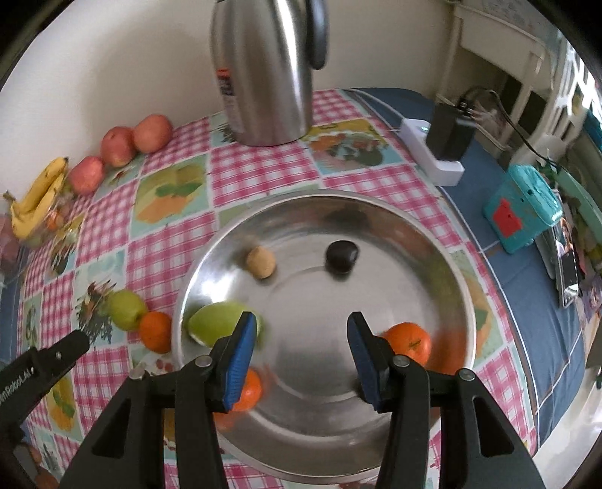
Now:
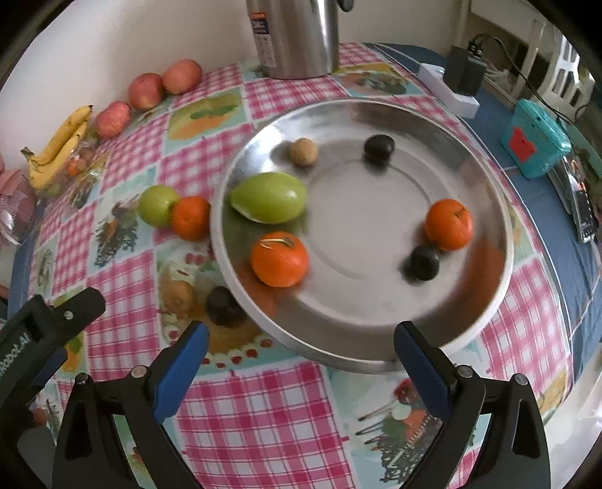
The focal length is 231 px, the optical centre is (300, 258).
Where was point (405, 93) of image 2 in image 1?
[381, 162]
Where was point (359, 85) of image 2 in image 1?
[331, 155]
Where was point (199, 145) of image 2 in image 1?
[163, 234]
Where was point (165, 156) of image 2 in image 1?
[132, 240]
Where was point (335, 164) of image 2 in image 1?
[294, 275]
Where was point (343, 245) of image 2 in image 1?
[297, 368]
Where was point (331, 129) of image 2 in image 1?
[291, 230]
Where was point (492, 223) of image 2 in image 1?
[456, 337]
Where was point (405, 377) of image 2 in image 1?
[351, 474]
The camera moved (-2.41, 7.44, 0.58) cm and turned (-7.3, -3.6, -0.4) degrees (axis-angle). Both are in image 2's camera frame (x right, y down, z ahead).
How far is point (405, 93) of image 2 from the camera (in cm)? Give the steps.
Same point in image 1: (381, 162)
Lens distortion: too large to triangulate
Estimated depth ≈ 23.2 cm
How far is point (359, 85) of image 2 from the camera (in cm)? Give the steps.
Same point in image 1: (331, 155)
Lens distortion: too large to triangulate
Estimated depth ≈ 24.1 cm
